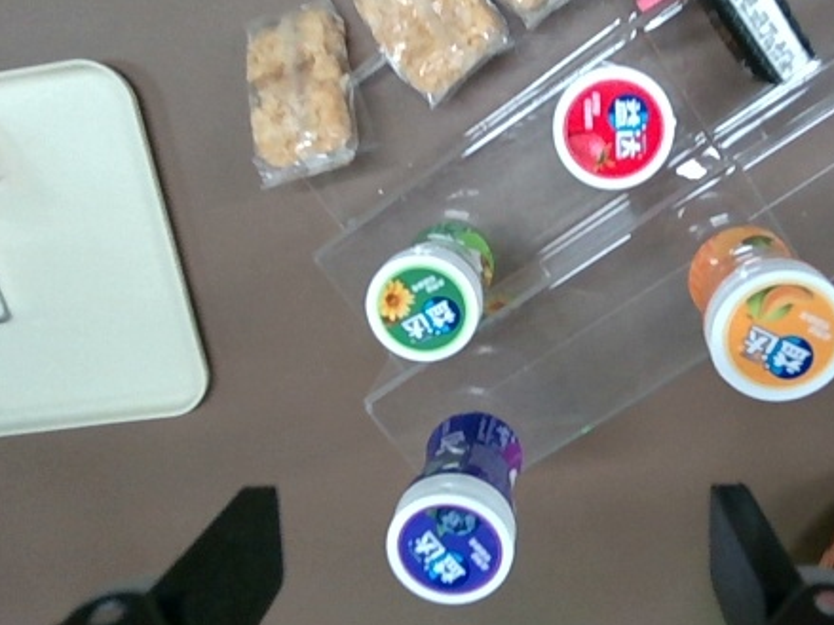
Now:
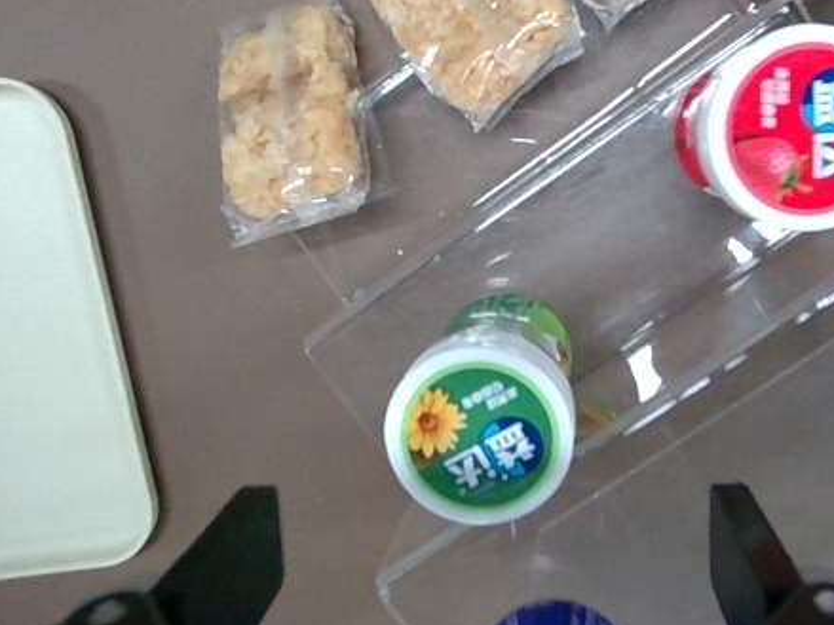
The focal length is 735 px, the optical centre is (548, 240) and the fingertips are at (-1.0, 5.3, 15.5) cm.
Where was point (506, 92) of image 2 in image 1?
[453, 80]
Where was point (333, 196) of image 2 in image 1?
[331, 153]
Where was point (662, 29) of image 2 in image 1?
[569, 30]
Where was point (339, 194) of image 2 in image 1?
[335, 152]
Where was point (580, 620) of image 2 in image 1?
[487, 421]
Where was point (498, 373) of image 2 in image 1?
[432, 271]
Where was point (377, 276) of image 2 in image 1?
[364, 208]
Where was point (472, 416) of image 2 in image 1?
[418, 296]
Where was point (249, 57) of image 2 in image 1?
[268, 50]
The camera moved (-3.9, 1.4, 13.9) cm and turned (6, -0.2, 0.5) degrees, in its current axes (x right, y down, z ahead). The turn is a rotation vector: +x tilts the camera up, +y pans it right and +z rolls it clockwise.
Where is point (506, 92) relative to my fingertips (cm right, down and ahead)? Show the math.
Same point in image 1: (453, 80)
Lens distortion: small
Without the rotation = (453, 80) rotated by (-6, 0.2, -0.5) degrees = (456, 160)
Parallax in y = 160 - 92 = 68 px
Pixels from centre = 160 - 240 = -80 px
Depth = (focal length · move down - pixels from centre · move ahead) / parallax = (735 · 1.4 - (-80) · 13.9) / 68 = (1029 - (-1112)) / 68 = 2141 / 68 = 31.5 cm
Right of the camera = (x - centre x) · depth / focal length = (506 - 548) · 31.5 / 735 = -1.8 cm
Down from the camera = (y - centre y) · depth / focal length = (92 - 240) · 31.5 / 735 = -6.3 cm
Offset = (right, down, depth) - fingertips = (-1.8, -6.3, 31.5) - (-1.0, 5.3, 15.5) = (-0.8, -11.6, 16.0) cm
Between the fingers? no
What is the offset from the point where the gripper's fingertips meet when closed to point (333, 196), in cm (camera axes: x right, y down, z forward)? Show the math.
Same point in image 1: (331, 153)
Lens distortion: small
Without the rotation = (331, 153) rotated by (-6, 0.2, -0.5) degrees = (335, 232)
Parallax in y = 232 - 196 = 36 px
Pixels from centre = 232 - 240 = -8 px
Depth = (focal length · move down - pixels from centre · move ahead) / parallax = (735 · 1.4 - (-8) · 13.9) / 36 = (1029 - (-111.2)) / 36 = 1140.2 / 36 = 31.7 cm
Right of the camera = (x - centre x) · depth / focal length = (333 - 548) · 31.7 / 735 = -9.3 cm
Down from the camera = (y - centre y) · depth / focal length = (196 - 240) · 31.7 / 735 = -1.9 cm
Offset = (right, down, depth) - fingertips = (-9.3, -1.9, 31.7) - (-1.0, 5.3, 15.5) = (-8.3, -7.2, 16.2) cm
Between the fingers? no
